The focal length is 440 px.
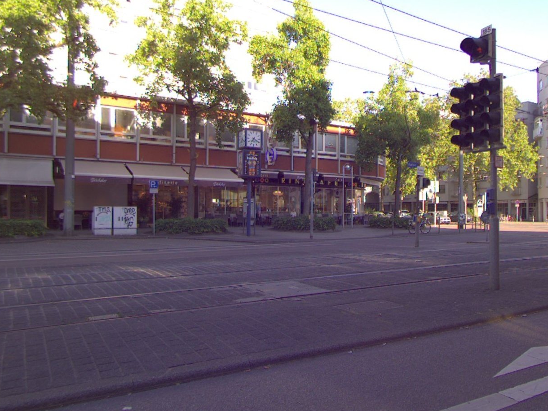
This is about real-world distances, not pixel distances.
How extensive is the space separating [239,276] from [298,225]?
19.1 meters

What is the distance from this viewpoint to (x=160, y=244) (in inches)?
726

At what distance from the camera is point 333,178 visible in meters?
37.6

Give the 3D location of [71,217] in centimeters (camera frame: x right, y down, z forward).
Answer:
(-1155, 65, 2601)

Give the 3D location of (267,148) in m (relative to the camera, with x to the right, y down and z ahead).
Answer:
(-0.47, -3.91, 31.85)

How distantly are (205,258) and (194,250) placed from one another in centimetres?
353

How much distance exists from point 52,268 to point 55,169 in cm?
1949

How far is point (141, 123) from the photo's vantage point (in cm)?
3360

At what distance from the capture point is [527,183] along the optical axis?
235 feet

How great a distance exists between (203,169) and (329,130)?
11.8m

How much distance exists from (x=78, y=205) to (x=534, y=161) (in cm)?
7229

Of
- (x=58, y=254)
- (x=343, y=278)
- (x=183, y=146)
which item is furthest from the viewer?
(x=183, y=146)

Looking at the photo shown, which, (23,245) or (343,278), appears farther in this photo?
(23,245)

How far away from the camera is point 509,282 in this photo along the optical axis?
769 cm

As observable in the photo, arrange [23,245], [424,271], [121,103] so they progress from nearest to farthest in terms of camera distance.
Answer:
1. [424,271]
2. [23,245]
3. [121,103]

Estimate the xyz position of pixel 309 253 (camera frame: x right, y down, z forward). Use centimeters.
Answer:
(106, 134, 1291)

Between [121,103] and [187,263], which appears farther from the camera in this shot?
[121,103]

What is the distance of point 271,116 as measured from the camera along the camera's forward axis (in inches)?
1225

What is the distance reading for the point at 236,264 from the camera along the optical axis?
1032cm

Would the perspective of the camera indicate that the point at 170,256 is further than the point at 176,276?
Yes

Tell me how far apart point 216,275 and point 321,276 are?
2019 millimetres

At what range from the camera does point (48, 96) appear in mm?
22071

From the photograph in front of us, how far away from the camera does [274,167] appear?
33.0 m
